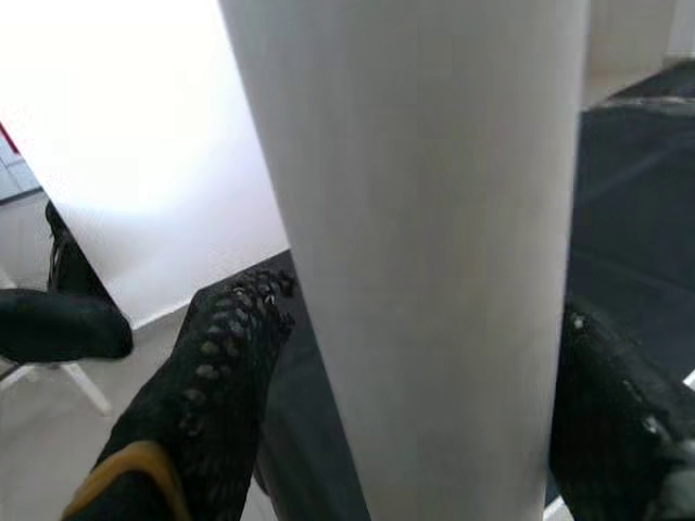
camera-to-pixel (238, 424) distance:
63 mm
pixel (430, 378) camera range:
58 mm
distance camera to pixel (555, 444):
72 mm
distance pixel (555, 444) to pixel (238, 424):
51 mm
pixel (477, 458) depth:
64 mm
pixel (474, 340) z-depth:
55 mm
3D distance between pixel (477, 458) and pixel (430, 378):
16 mm
